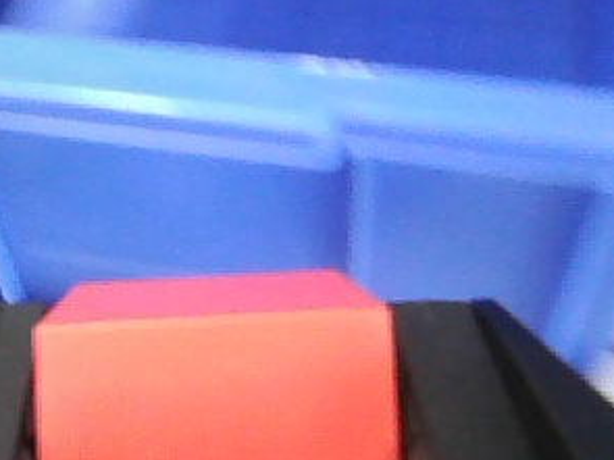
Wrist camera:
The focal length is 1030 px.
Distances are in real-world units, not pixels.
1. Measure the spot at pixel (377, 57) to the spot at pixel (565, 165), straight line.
0.249 m
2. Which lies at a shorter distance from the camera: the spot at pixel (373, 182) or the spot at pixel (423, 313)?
The spot at pixel (423, 313)
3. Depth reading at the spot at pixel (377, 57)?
0.515 m
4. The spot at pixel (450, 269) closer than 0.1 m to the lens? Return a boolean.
False
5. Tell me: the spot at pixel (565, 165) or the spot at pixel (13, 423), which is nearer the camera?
The spot at pixel (13, 423)
